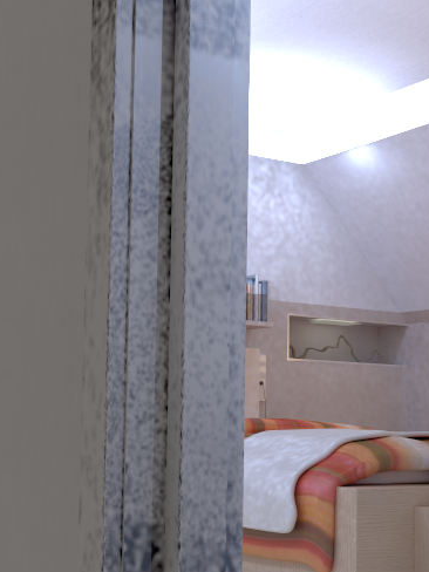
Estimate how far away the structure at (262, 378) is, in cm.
641.4
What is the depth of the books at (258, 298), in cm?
627.1
